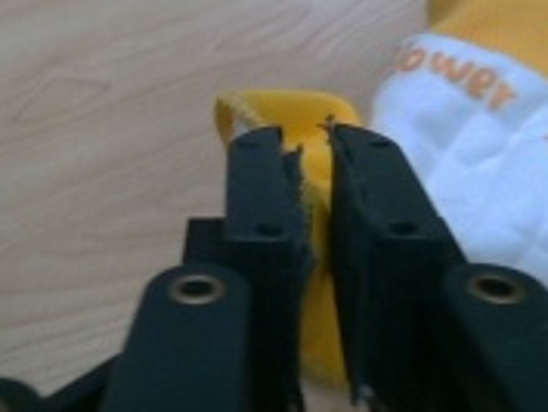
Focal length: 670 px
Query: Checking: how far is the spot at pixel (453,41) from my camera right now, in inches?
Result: Maybe 4.9 in.
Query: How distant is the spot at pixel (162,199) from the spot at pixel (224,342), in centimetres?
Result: About 13.0 cm, straight-line.
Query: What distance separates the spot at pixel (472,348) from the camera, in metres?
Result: Around 0.066 m.
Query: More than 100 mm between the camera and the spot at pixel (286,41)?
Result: Yes
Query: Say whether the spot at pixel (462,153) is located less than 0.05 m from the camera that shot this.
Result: No
